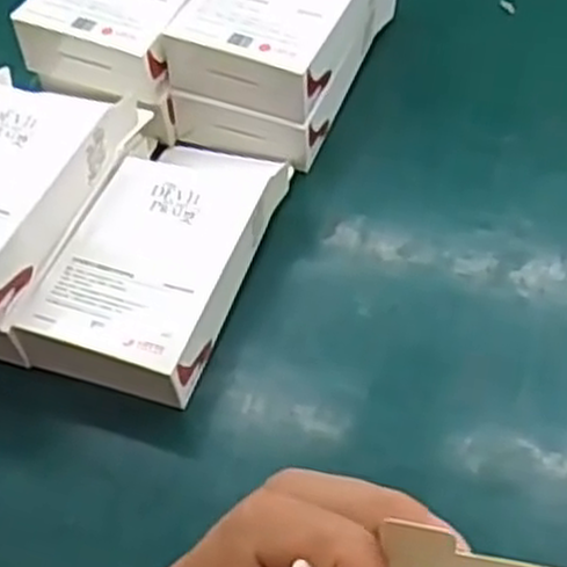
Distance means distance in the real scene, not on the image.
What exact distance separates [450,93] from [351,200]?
116mm

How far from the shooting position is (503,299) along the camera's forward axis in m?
0.523

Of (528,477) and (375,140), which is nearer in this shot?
(528,477)

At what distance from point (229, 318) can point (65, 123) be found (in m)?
0.144

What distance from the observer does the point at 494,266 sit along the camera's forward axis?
1.774 feet

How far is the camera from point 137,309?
493mm

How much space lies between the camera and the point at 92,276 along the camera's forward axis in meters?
0.504

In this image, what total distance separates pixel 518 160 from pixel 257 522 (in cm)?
42.6

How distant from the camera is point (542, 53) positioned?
0.649 meters

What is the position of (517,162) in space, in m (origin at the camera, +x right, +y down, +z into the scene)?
(0.153, -0.078, 0.590)

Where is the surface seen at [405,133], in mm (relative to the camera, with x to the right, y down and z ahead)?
(82, -100, 613)

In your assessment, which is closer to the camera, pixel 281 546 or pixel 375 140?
pixel 281 546

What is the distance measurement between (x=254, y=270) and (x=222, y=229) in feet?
0.147

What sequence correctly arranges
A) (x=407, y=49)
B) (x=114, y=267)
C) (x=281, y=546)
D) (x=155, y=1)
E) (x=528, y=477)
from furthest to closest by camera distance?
(x=407, y=49)
(x=155, y=1)
(x=114, y=267)
(x=528, y=477)
(x=281, y=546)

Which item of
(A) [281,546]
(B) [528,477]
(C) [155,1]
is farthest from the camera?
(C) [155,1]

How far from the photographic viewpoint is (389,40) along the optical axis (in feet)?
2.233

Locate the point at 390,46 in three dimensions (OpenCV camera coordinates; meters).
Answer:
(0.079, -0.173, 0.675)

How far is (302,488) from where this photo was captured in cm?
24.4

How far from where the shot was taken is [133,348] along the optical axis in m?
0.478

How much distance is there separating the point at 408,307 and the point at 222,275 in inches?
4.38

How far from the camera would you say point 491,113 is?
0.617m

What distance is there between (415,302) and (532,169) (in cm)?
13.1

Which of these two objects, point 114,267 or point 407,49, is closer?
point 114,267
